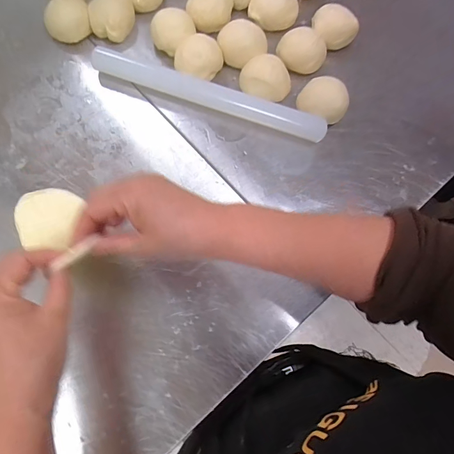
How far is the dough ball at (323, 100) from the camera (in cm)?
49.0
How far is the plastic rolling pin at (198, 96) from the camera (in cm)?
49.7
